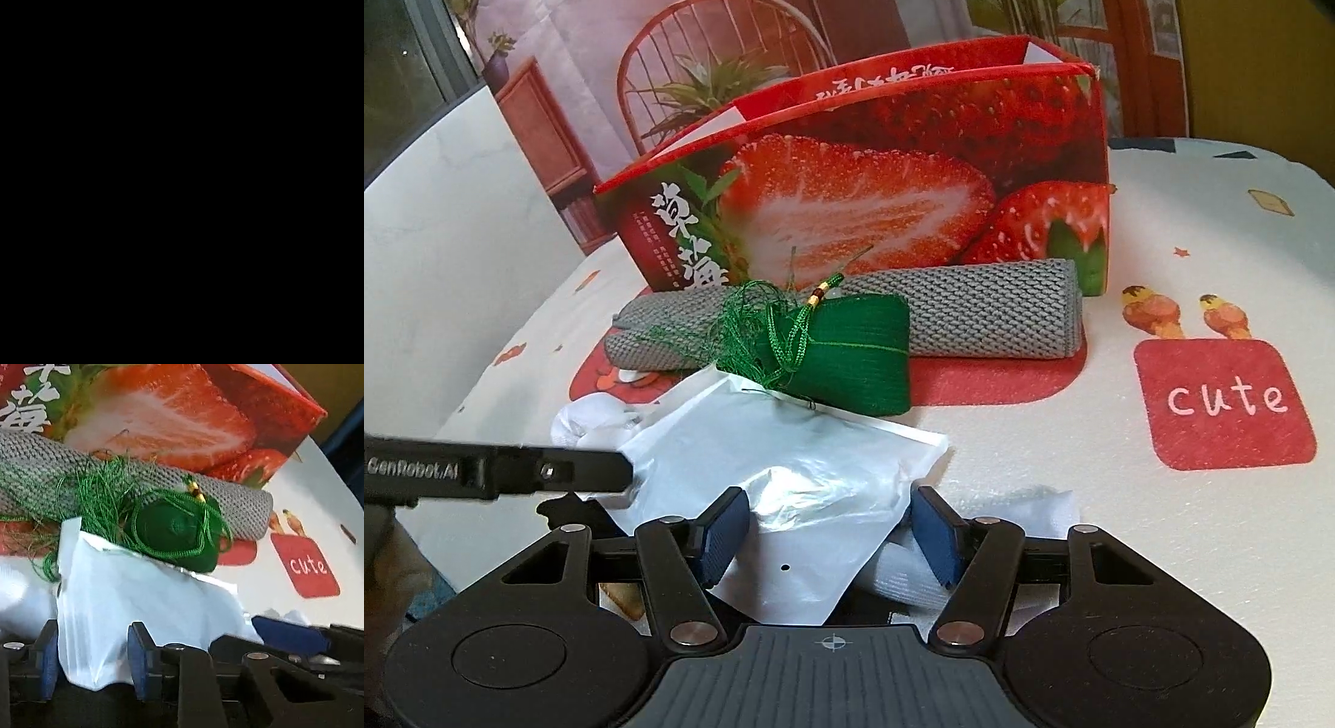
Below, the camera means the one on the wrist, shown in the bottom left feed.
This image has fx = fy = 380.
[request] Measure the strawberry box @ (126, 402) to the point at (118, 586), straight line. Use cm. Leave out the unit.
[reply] 12.3
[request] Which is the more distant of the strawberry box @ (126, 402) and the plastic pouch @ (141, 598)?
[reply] strawberry box
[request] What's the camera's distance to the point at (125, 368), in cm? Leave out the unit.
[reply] 21.4
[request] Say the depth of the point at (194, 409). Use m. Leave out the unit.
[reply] 0.263
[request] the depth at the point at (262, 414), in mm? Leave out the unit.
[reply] 291
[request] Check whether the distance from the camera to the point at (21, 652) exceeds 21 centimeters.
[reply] nope
